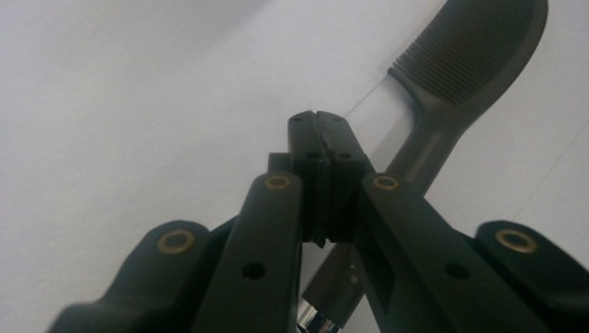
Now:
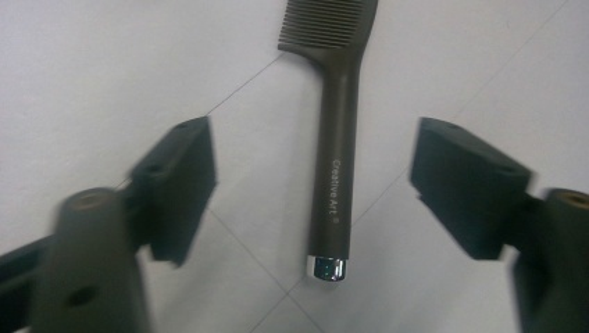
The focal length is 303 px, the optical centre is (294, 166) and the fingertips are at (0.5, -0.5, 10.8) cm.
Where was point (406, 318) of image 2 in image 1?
out of view
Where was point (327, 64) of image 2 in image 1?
[428, 112]
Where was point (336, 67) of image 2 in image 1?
[435, 119]
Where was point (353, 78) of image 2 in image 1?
[450, 138]
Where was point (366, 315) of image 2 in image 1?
out of view
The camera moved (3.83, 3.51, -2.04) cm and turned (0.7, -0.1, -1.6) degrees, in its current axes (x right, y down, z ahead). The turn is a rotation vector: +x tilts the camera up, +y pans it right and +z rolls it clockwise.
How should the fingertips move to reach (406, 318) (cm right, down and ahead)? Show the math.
In image 1: out of view, so can't triangulate
Depth: about 15.0 cm
Right of the camera = (x - centre x) * depth / focal length = (406 - 294) * 15.0 / 303 = 5.5 cm
Down from the camera = (y - centre y) * depth / focal length = (318 - 166) * 15.0 / 303 = 7.5 cm
From the fingertips = (right, down, depth) - fingertips = (5.5, 7.5, 15.0) - (0.5, -0.5, 10.8) = (5.0, 8.0, 4.2) cm
Between the fingers? no
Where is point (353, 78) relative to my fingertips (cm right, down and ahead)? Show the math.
In image 1: (450, 138)
Lens distortion: small
With the camera's turn undone = (450, 138) rotated by (-0.7, 0.1, 1.6) degrees = (451, 146)
Parallax in x = 451 - 353 = 98 px
Pixels from centre = 451 - 294 = 157 px
Depth = (focal length * move right - pixels from centre * move ahead) / parallax = (303 * 3.83 - 157 * (-2.04)) / 98 = (1160.49 - (-320.28)) / 98 = 1480.77 / 98 = 15.1 cm
Right of the camera = (x - centre x) * depth / focal length = (353 - 294) * 15.1 / 303 = 2.9 cm
Down from the camera = (y - centre y) * depth / focal length = (78 - 166) * 15.1 / 303 = -4.4 cm
From the fingertips = (right, down, depth) - fingertips = (2.9, -4.4, 15.1) - (0.5, -0.5, 10.8) = (2.4, -3.9, 4.3) cm
Between the fingers? no
